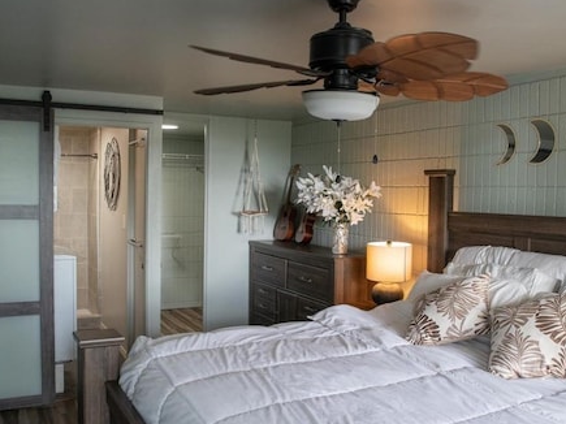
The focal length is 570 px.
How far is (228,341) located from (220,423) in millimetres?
913

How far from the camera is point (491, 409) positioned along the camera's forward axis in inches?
79.1

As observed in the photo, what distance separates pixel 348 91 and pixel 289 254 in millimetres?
3065

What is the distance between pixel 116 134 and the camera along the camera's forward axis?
227 inches

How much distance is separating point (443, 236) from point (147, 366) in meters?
2.20

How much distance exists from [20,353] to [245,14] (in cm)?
304

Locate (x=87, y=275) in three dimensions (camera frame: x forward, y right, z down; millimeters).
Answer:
(6852, -2337, 756)

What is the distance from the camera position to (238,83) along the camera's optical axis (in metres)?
3.78

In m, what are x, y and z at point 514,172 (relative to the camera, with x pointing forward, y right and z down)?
(3.53, 1.42, -0.24)

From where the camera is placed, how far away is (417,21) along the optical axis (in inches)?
94.6

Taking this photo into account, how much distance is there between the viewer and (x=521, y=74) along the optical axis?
344cm

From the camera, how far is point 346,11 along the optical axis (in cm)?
207

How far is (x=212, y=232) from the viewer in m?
5.64

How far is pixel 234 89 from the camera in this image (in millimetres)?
2257

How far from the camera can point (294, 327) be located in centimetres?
301

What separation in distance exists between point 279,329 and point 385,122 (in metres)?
2.29

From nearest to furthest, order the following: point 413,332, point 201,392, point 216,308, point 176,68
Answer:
point 201,392 → point 413,332 → point 176,68 → point 216,308

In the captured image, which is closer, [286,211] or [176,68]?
[176,68]

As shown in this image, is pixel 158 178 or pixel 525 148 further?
pixel 158 178

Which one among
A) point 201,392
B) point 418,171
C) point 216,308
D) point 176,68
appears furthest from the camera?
point 216,308

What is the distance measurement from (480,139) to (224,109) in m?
2.36

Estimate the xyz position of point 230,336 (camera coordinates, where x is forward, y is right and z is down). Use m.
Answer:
(2.80, -0.25, 0.61)

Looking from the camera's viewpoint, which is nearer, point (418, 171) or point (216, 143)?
point (418, 171)
